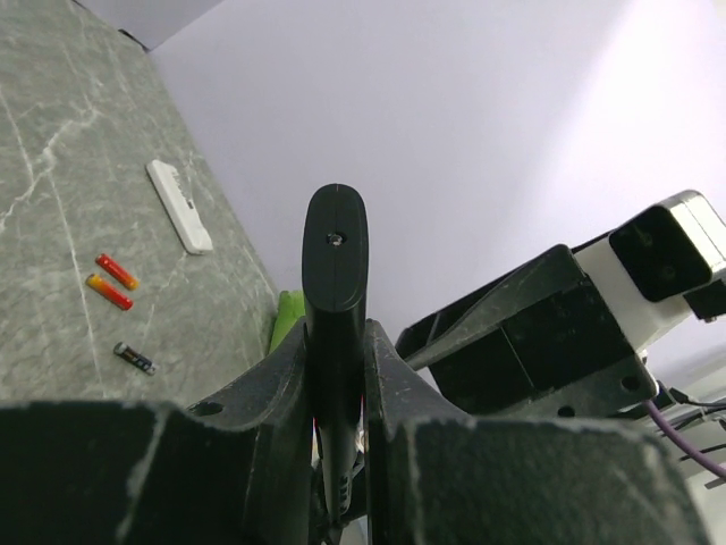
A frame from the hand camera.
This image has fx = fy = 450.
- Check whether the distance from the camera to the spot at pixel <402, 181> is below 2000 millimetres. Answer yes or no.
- yes
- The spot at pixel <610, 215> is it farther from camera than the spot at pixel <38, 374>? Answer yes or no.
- yes
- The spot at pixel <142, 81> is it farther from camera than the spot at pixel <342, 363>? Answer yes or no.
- yes
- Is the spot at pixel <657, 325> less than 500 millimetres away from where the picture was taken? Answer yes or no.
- yes
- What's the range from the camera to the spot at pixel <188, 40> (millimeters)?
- 794 millimetres
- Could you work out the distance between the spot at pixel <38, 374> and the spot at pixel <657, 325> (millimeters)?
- 377 millimetres
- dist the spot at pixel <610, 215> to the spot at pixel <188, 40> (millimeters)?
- 805 millimetres
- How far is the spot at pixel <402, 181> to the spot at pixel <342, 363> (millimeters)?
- 709 millimetres
